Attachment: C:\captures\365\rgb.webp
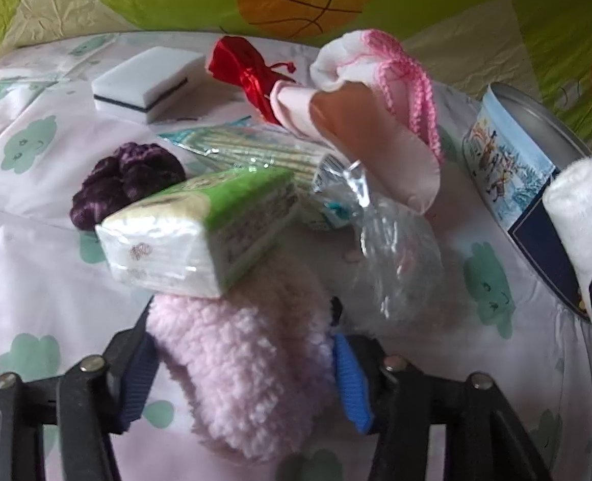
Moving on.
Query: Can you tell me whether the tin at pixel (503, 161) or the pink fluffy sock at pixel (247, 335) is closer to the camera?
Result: The nearer one is the pink fluffy sock.
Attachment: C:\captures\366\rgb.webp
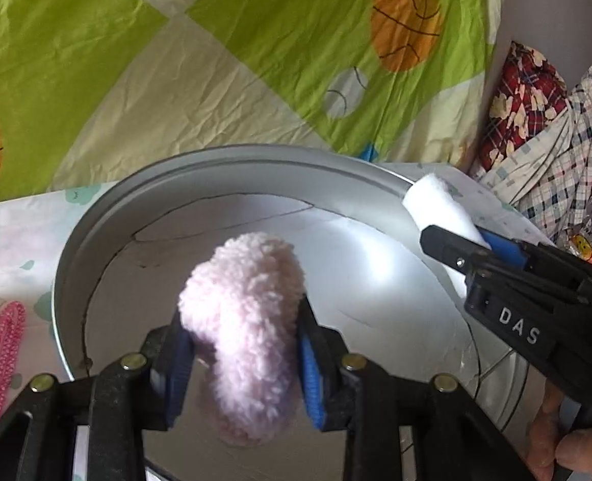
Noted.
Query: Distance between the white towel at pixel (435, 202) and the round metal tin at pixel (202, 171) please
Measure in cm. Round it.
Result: The distance is about 18cm.
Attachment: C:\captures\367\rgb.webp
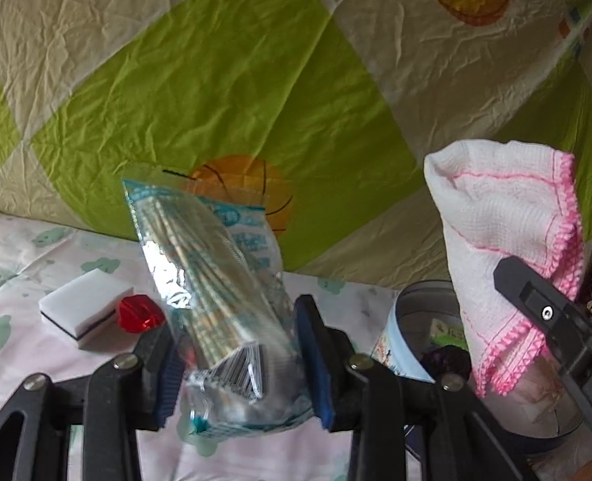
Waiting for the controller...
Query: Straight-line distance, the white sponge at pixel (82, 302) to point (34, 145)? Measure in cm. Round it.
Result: 26cm
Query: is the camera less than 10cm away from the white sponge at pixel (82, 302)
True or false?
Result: False.
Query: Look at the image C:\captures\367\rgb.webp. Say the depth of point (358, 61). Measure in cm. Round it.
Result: Roughly 31cm from the viewpoint.
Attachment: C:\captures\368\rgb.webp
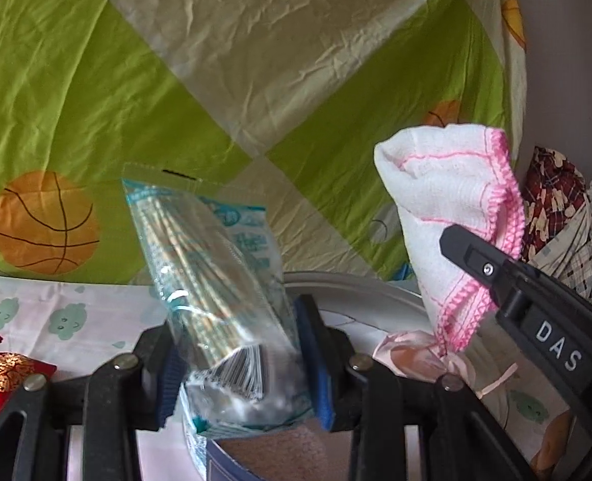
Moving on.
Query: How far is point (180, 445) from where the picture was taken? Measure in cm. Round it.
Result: Depth: 18cm.
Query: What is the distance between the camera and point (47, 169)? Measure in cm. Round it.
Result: That's 24cm.
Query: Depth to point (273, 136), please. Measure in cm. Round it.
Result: 33cm or so.
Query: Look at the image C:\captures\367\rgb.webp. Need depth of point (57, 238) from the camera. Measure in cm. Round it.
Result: The camera is 36cm from point (57, 238).
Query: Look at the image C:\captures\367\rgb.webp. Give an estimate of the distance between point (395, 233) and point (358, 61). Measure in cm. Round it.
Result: ~24cm
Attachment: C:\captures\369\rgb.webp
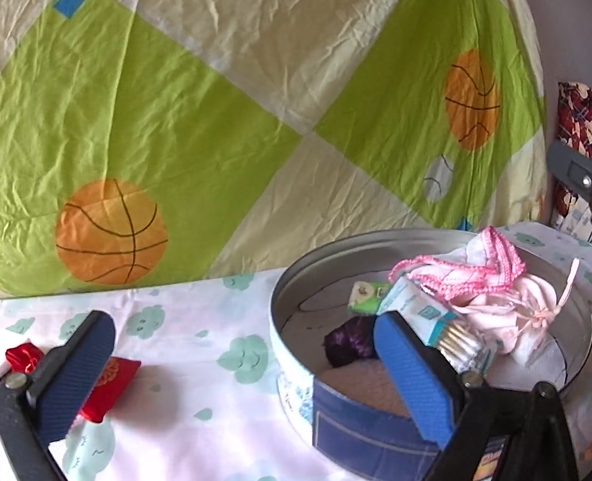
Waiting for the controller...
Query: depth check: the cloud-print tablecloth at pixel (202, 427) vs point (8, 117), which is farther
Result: Probably point (8, 117).
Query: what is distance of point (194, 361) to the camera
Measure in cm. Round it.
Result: It's about 26cm away.
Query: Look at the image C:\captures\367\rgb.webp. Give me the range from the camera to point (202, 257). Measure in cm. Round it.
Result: 10cm, roughly.
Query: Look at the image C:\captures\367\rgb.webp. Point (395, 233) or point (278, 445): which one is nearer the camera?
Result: Point (278, 445) is the nearer one.
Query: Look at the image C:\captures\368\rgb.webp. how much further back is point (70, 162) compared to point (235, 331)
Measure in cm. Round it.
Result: 17cm farther.
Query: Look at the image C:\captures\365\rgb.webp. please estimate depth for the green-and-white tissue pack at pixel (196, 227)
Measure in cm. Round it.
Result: I'd say 8cm.
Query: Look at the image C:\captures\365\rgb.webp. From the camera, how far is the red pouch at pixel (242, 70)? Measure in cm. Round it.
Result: Estimated at 18cm.
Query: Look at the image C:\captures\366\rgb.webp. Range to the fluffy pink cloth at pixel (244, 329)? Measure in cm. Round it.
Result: Close to 9cm.
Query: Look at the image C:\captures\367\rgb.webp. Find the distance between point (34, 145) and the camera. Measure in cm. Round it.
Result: Its depth is about 30cm.
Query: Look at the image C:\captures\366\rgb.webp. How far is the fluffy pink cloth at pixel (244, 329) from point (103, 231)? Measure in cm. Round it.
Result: Roughly 14cm.
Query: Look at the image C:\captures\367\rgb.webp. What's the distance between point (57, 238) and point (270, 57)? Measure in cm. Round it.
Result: Best guess: 38cm.
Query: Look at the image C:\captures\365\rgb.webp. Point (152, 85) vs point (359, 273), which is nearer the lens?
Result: Point (359, 273).
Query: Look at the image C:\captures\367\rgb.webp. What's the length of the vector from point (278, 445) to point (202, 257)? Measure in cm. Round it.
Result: Somewhere around 17cm.
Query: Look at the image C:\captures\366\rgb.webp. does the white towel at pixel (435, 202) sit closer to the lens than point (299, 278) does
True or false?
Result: False.
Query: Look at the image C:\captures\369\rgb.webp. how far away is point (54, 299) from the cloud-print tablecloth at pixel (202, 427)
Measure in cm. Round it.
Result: That's roughly 31cm.
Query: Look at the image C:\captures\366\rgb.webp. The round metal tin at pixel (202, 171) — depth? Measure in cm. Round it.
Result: I'd estimate 24cm.
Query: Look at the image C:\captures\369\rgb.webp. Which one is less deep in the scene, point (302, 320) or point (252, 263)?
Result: Should be point (302, 320).
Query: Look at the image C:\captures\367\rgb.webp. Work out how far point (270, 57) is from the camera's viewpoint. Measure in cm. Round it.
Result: Approximately 30cm.
